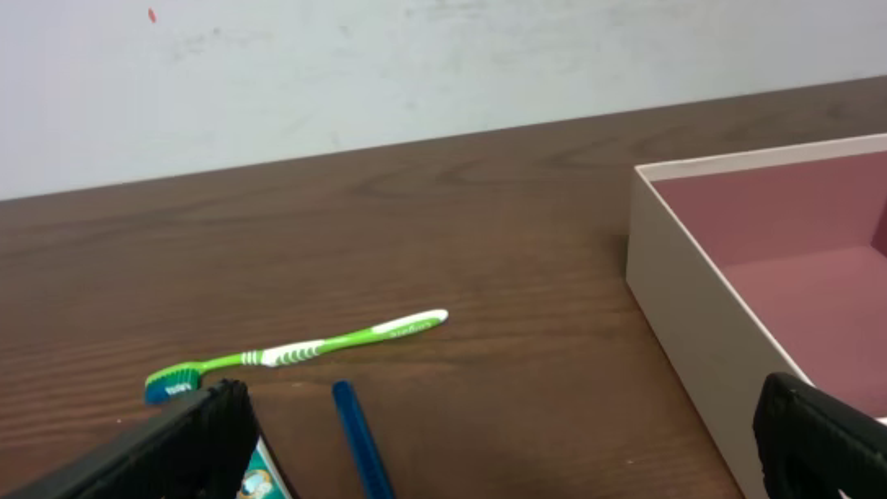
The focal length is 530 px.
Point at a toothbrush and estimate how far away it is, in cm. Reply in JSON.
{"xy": [178, 379], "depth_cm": 31.5}
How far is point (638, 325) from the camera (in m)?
0.340
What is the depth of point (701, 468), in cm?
25.4
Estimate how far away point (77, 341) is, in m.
0.365
